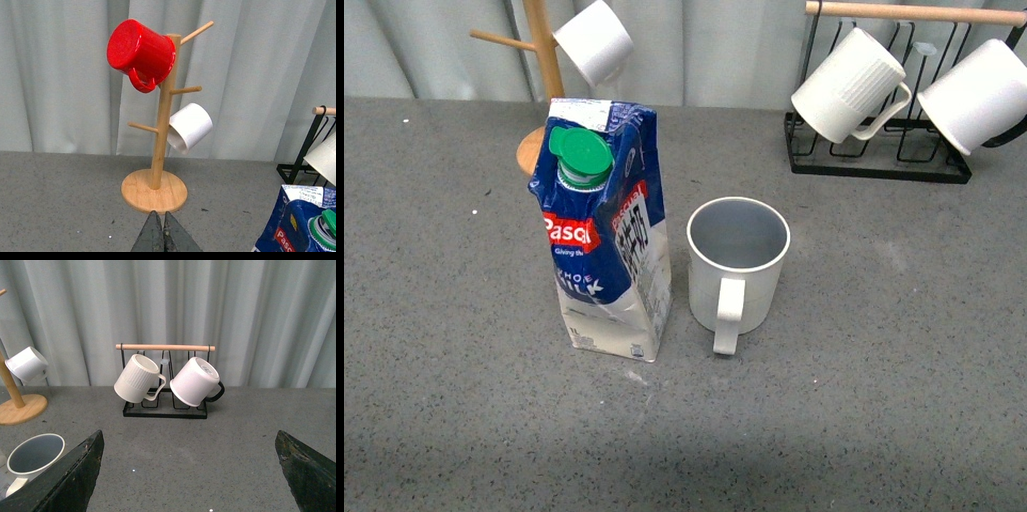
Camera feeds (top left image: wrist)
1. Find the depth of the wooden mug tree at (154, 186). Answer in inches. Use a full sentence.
The camera is separated from the wooden mug tree at (154, 186) by 22.0 inches.
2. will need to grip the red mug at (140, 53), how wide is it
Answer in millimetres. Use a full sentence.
The red mug at (140, 53) is approximately 94 millimetres in width.
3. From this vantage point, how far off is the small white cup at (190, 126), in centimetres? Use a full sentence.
From the viewpoint of this photo, the small white cup at (190, 126) is 49.0 centimetres away.
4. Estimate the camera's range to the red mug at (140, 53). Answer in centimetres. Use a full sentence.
Along the camera's viewing axis, the red mug at (140, 53) is 36.3 centimetres out.
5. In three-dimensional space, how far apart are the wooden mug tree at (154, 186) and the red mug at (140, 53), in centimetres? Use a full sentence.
The distance of the wooden mug tree at (154, 186) from the red mug at (140, 53) is about 27.0 centimetres.
